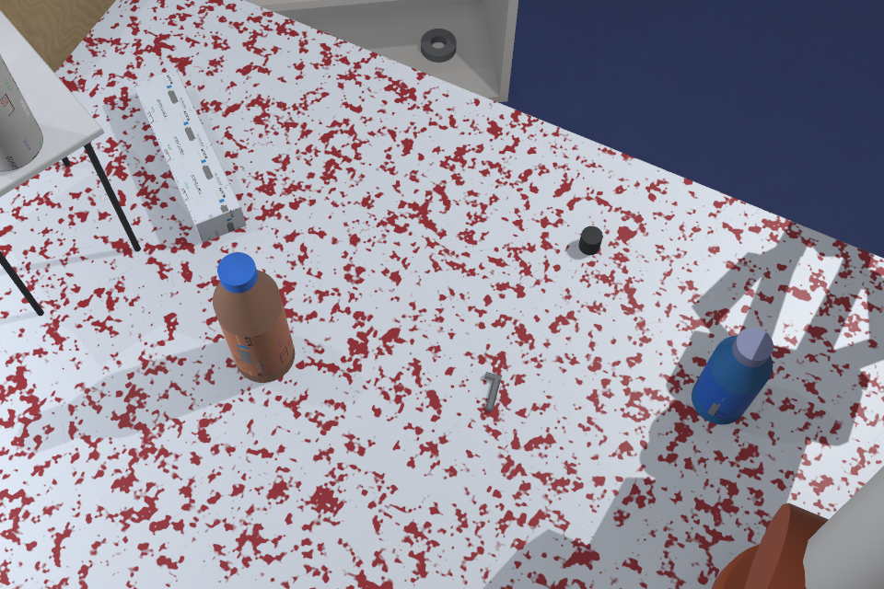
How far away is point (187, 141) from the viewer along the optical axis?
3.463ft

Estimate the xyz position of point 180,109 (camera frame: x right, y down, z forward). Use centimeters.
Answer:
(-26.3, -18.5, 107.3)

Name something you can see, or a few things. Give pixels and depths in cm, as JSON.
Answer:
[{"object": "cap", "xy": [590, 240], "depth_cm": 102.7}, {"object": "box", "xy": [190, 155], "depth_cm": 104.8}]

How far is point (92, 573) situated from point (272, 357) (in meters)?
0.234

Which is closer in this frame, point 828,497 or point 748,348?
point 748,348

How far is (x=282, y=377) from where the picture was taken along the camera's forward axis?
98.1 cm

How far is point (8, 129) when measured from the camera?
797 millimetres

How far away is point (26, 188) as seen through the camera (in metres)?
1.071

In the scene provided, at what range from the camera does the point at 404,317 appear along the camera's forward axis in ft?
3.317

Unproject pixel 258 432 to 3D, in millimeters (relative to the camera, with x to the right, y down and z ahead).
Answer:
(-164, 123, 957)

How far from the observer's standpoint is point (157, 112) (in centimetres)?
107.1

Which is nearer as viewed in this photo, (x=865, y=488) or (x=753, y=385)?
(x=865, y=488)

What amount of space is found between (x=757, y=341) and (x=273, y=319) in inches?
15.65

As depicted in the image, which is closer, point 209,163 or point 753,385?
point 753,385

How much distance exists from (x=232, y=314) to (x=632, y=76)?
1.473m

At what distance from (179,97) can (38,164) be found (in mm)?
262

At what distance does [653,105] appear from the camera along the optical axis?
212.2 cm

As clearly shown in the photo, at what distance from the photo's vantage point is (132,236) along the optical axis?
1015 millimetres
